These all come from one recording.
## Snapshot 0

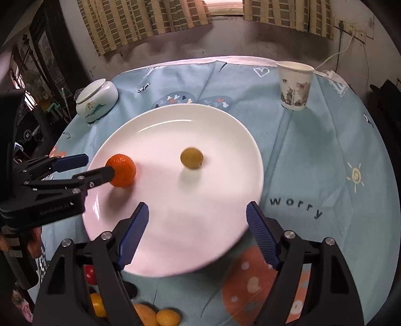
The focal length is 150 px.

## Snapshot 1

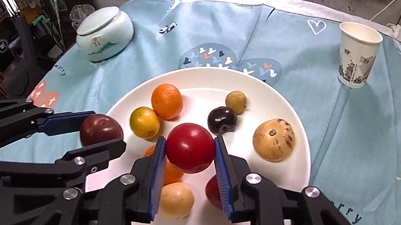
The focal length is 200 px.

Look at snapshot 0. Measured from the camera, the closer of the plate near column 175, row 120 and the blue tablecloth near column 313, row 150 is the blue tablecloth.
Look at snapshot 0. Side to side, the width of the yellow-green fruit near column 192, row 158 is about three centimetres.
